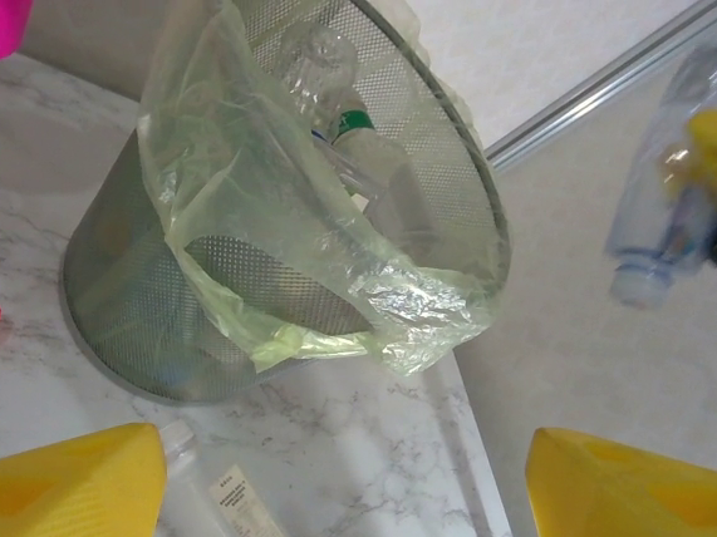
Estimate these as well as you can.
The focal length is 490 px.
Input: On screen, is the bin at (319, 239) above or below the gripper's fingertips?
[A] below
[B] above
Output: B
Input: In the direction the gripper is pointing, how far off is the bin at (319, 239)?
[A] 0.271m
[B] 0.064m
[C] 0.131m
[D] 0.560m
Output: C
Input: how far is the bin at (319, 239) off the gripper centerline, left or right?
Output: Left by 0.013m
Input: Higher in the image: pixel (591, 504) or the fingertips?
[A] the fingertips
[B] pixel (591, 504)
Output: A
